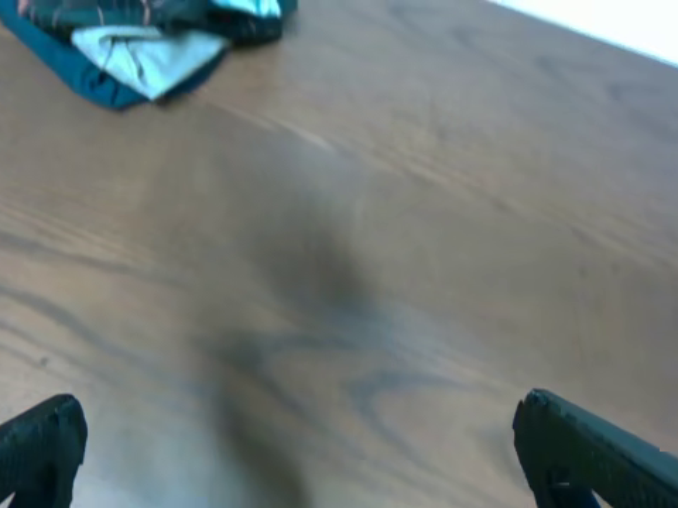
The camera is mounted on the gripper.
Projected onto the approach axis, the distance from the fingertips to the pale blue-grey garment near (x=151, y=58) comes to 35.4 cm.
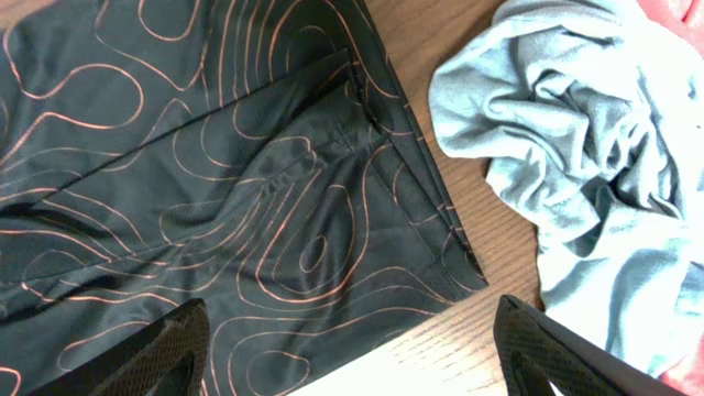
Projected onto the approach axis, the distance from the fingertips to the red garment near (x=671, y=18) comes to 16.1 cm.
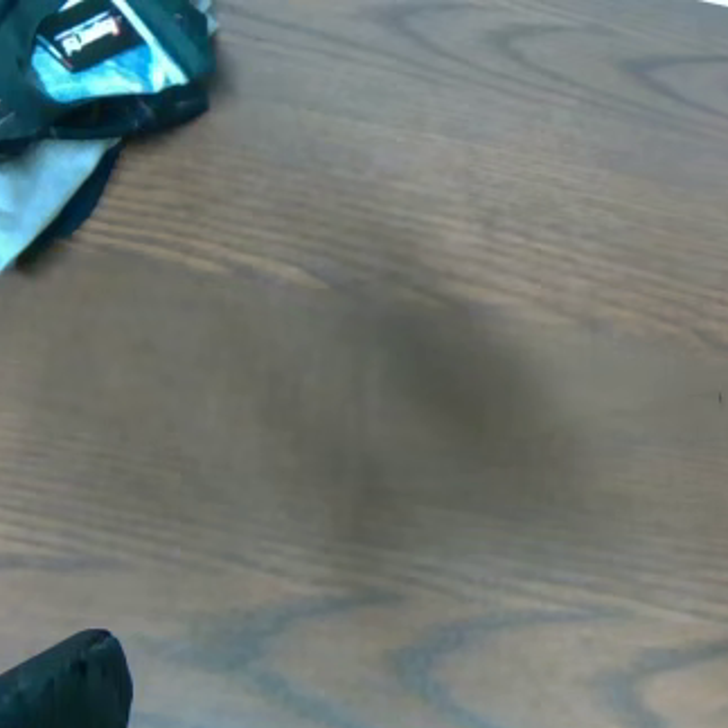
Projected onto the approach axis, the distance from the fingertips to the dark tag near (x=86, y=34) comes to 36.9 cm.
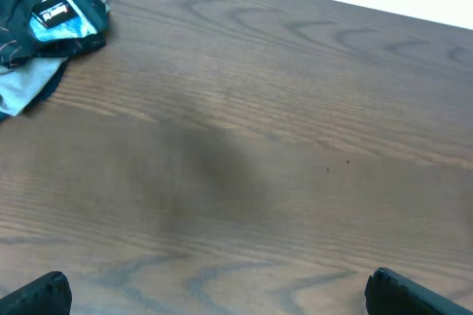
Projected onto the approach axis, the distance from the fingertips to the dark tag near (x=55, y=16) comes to 36.9 cm.
